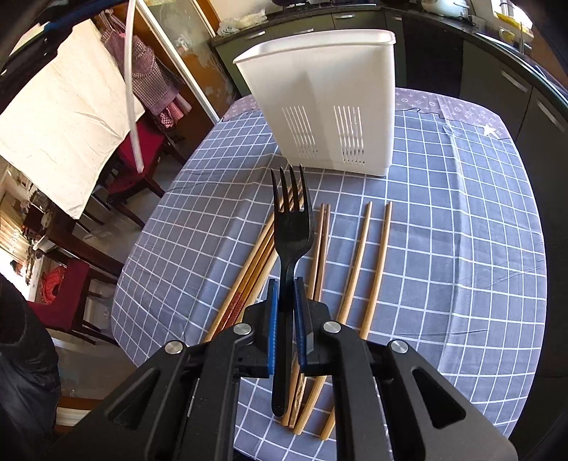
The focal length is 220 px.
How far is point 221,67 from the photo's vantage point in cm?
127.4

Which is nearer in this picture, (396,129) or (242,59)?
(242,59)

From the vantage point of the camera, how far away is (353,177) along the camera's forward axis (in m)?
0.243

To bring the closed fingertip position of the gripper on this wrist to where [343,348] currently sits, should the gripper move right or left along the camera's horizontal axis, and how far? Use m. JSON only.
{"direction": "right", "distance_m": 0.020}

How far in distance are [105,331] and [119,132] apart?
4.707ft

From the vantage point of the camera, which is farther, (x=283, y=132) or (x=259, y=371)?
(x=283, y=132)

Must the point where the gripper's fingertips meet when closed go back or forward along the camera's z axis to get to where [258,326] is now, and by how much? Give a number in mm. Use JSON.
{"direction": "back", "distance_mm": 44}

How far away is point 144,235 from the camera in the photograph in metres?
0.326

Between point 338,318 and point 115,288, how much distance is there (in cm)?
189.9

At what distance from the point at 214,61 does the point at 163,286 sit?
1641 mm

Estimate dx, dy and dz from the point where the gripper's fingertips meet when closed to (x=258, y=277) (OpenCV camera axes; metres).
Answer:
(-0.026, 0.008, 0.092)

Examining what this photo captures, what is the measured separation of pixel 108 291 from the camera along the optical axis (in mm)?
1412

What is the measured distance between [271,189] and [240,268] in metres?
0.106

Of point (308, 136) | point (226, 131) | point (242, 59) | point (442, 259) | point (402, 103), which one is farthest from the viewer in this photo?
point (226, 131)

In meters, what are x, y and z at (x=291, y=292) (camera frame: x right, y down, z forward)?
(0.005, 0.032, 0.115)

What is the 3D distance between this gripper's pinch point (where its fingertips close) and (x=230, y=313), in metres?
0.106

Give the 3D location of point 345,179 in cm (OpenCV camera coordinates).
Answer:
(7.5, -6.4, 24.5)

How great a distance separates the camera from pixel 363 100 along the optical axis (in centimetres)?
15.0

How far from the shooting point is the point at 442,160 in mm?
211

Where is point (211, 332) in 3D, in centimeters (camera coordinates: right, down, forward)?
(-7.4, 10.3, 20.6)

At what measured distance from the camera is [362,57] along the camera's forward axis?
0.112 metres

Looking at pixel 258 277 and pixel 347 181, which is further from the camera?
pixel 347 181

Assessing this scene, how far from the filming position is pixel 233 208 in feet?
0.925

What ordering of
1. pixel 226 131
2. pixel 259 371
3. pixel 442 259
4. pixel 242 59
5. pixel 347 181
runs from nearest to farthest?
pixel 259 371
pixel 242 59
pixel 442 259
pixel 347 181
pixel 226 131

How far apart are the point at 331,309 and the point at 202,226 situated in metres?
0.200

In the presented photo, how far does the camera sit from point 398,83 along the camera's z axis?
1.254 meters

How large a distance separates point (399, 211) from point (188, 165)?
0.365m
